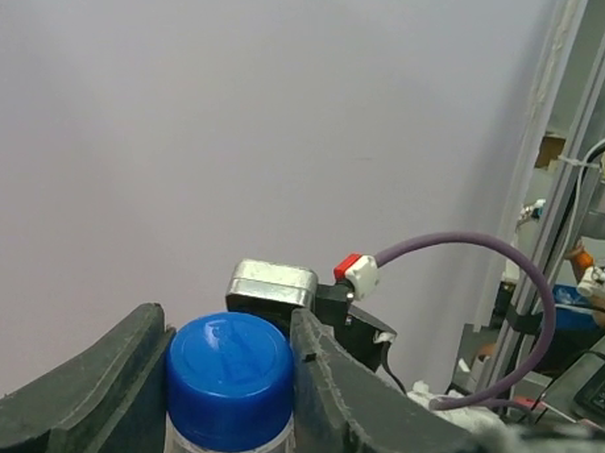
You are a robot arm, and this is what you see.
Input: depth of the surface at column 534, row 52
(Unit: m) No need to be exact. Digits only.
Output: 0.77
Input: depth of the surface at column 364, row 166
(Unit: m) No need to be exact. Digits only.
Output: 0.77
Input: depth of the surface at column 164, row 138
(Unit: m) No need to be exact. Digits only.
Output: 0.72
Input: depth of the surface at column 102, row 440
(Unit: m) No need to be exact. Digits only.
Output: 0.08
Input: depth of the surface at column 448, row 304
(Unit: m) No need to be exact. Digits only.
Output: 0.85
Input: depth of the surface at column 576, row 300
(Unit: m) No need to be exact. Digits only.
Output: 0.74
